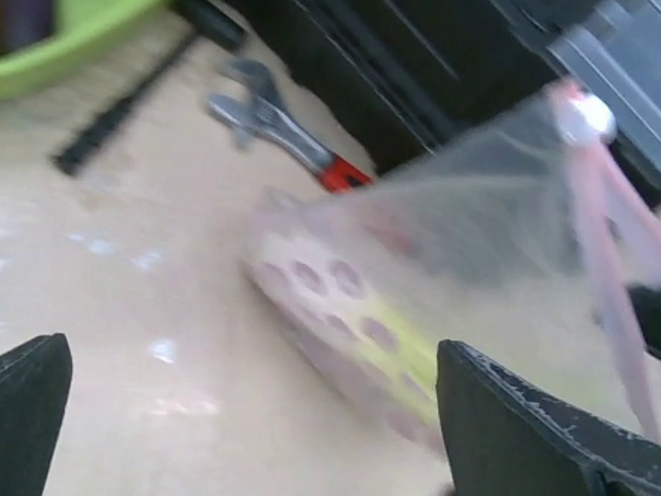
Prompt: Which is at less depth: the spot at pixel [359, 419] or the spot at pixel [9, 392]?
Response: The spot at pixel [9, 392].

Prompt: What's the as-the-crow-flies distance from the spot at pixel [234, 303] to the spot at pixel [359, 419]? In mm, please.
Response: Approximately 133mm.

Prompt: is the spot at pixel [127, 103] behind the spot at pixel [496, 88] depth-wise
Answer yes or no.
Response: Yes.

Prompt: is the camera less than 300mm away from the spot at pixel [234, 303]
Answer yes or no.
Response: No.

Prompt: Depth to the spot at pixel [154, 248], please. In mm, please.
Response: Approximately 495mm.

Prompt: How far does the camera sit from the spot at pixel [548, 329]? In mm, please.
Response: Approximately 276mm.

